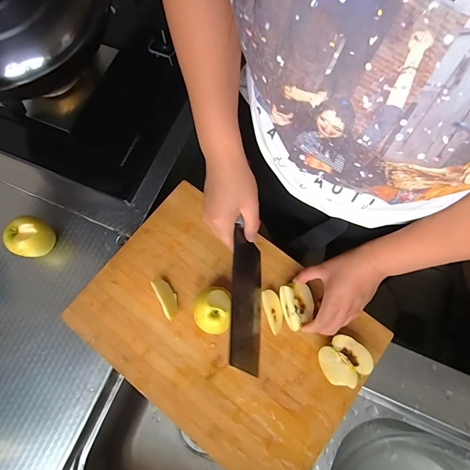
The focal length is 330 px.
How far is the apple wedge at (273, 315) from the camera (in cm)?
49.9
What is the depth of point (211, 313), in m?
0.452
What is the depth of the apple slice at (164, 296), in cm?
50.2
